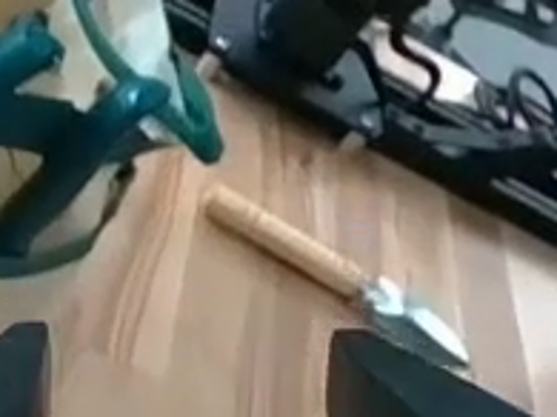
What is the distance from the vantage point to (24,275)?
269 millimetres

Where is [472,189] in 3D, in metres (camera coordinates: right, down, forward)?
(0.127, -0.012, 0.659)

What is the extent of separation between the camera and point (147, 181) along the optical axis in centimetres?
48.8

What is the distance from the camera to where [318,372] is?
46.7cm

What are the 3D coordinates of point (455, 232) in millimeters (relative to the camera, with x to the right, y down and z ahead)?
(111, 16, 628)

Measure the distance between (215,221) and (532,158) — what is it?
250mm

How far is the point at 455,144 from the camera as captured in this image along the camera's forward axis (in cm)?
64.6

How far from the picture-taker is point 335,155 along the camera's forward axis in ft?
1.995

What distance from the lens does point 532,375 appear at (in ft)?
1.869

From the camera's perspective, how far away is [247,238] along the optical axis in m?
0.503

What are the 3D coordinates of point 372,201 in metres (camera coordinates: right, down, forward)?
(0.056, -0.004, 0.598)

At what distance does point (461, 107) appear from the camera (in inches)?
28.24

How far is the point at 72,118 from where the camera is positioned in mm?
234
